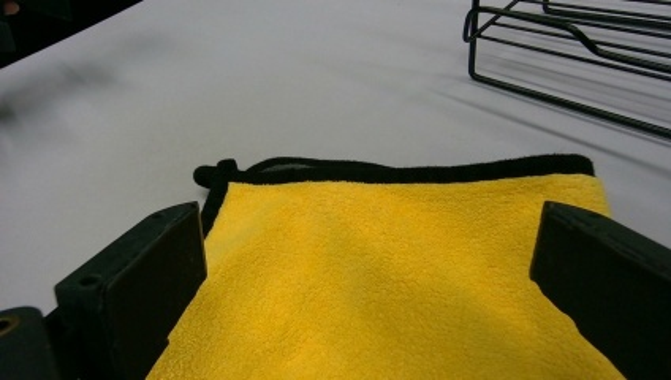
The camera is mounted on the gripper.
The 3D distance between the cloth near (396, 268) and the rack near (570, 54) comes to 212 millimeters.
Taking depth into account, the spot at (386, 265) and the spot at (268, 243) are 60 millimeters apart.
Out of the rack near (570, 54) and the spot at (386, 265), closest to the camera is the spot at (386, 265).
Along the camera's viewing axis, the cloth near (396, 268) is 154 millimeters out.
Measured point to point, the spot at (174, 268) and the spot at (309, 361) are 84 millimeters apart.
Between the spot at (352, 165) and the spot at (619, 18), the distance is 231 millimeters.
